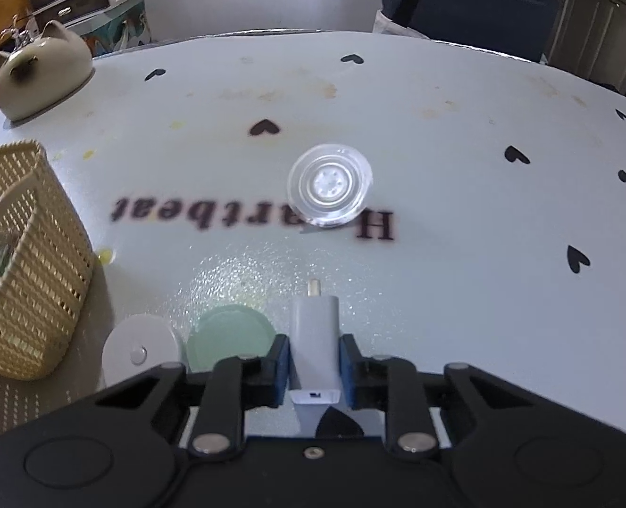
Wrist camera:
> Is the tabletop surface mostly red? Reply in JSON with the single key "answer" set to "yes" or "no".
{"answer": "no"}
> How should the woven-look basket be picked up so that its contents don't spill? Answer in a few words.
Keep it upright and lift gently.
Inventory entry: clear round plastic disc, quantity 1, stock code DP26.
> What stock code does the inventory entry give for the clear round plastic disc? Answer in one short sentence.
The stock code is DP26.
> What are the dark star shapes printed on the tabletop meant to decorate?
The dark shapes printed on the tabletop are hearts, not stars.
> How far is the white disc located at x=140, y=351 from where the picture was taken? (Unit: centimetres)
Roughly 17.4 cm from the viewpoint.
